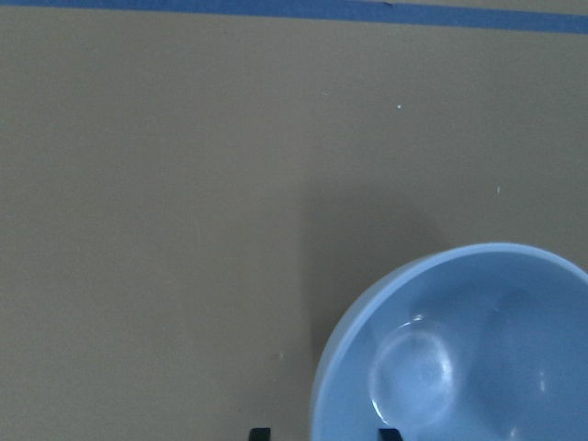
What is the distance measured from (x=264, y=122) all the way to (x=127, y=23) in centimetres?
7.2

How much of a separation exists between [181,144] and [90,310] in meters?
0.08

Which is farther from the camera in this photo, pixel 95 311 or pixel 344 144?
pixel 344 144

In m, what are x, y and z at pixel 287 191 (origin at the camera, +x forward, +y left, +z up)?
(0.198, 0.003, 0.014)

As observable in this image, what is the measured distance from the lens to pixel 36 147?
0.18 meters

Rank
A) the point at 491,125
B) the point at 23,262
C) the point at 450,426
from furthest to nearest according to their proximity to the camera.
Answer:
the point at 491,125 > the point at 450,426 > the point at 23,262

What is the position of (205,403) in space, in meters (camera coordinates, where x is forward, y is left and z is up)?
(0.191, 0.040, -0.081)

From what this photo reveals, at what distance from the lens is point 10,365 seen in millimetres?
176

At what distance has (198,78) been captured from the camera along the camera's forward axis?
190 mm

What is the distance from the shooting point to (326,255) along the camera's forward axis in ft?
0.66

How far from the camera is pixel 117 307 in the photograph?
7.23 inches

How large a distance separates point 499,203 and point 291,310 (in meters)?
0.12

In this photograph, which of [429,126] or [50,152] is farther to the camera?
[429,126]

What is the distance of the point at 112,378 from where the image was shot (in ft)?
0.60

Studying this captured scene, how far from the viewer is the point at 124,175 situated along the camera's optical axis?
0.18 meters

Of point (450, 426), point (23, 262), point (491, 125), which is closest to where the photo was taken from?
point (23, 262)

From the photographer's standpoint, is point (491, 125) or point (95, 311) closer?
point (95, 311)

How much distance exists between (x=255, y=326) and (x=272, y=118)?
0.314 ft

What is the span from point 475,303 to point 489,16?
146mm

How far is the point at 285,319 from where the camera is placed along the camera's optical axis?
198 millimetres

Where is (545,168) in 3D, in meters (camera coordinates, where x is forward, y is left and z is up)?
(0.225, -0.133, 0.028)

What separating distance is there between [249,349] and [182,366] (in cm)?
3.0

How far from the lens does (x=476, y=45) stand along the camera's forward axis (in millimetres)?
217
